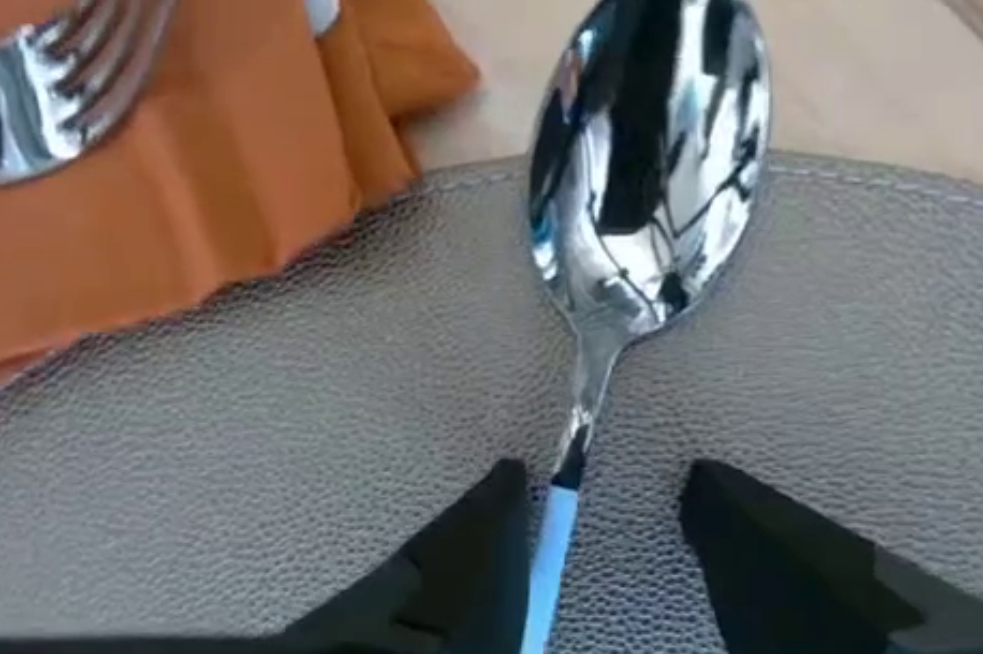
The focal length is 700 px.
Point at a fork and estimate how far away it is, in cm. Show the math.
Location: (18, 103)
Opposite edges: (8, 38), (69, 161)
Size in pixels = √((69 - 8)² + (161 - 38)²) = 137 px
Physical size ≈ 2.0 cm
Depth = focal length · physical size / size in pixels = 700 · 2.0 / 137 = 10.2 cm
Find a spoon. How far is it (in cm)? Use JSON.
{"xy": [653, 125], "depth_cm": 9.5}
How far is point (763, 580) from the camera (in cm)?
7.9
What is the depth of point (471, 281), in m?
0.11
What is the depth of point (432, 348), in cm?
10.6
